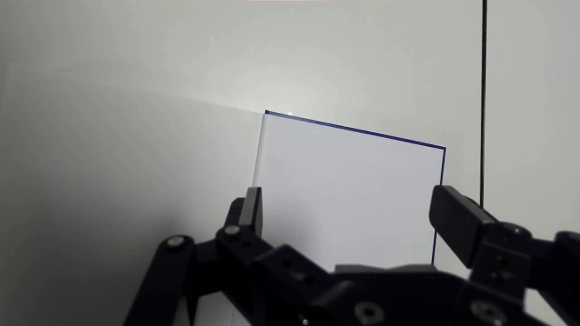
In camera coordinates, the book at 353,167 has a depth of 0.35 m.
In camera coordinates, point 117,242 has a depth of 0.27 m.
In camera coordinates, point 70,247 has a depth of 0.27 m.
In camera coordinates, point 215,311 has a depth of 0.30 m.
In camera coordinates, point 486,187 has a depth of 0.40 m.
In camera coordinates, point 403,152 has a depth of 0.37 m.
